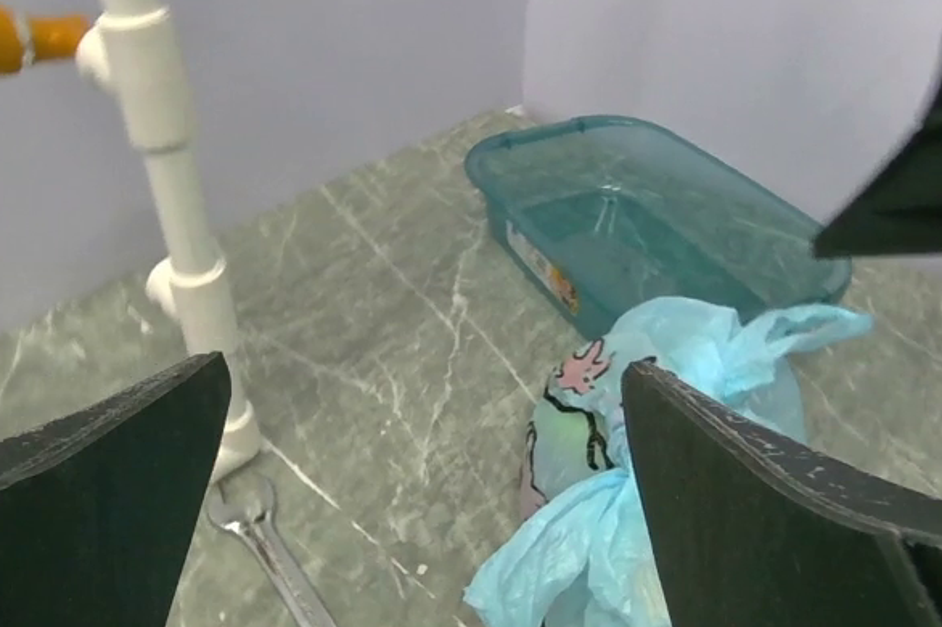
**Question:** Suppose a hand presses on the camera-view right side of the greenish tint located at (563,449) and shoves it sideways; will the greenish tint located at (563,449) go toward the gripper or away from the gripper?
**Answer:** toward the gripper

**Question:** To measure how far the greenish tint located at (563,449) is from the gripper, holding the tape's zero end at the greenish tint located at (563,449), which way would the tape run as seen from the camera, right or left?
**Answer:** left

